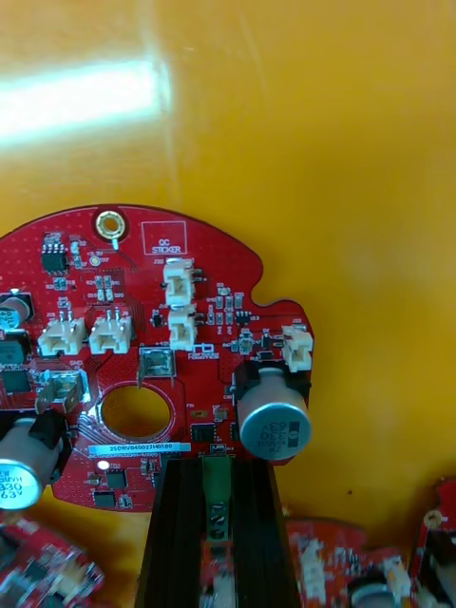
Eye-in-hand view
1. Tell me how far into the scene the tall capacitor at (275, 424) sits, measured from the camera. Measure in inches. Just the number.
3.2
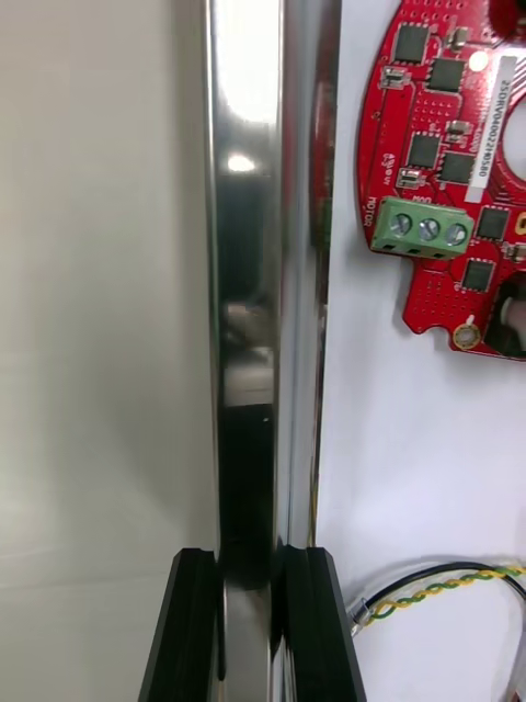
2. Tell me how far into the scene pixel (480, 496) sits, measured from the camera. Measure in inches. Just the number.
4.9
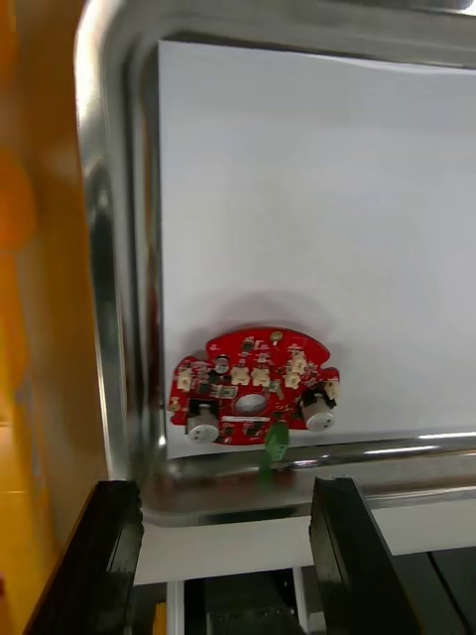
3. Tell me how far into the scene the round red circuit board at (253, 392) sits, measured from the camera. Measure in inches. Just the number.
8.3
